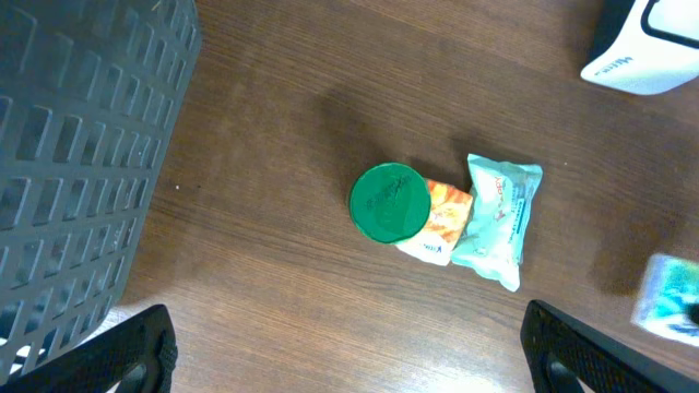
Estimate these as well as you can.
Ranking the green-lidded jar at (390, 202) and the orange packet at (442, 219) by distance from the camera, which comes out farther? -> My answer is the orange packet.
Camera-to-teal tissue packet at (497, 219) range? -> Somewhere near 34 cm.
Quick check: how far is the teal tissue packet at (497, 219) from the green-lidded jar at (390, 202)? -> It comes to 12 cm.
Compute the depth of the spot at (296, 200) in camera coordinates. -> 36 cm, roughly.
